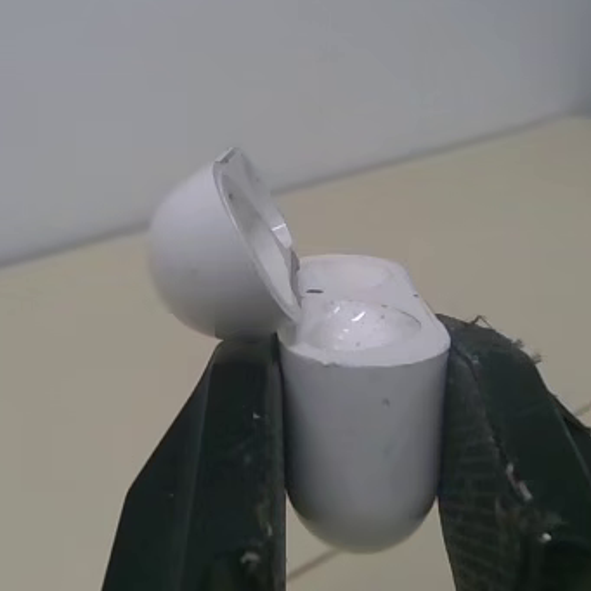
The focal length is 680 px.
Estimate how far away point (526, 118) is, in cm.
81.7
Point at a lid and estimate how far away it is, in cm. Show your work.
Location: (222, 260)
Edges: (181, 184), (266, 333)
Size in pixels = sqrt((266 - 181)**2 + (333 - 184)**2) = 172 px
Actual size ~ 2.1 cm
Distance from the camera = focal length * actual size / size in pixels = 680 * 2.1 / 172 = 8.3 cm
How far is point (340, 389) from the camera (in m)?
0.075
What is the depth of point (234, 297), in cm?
8.1
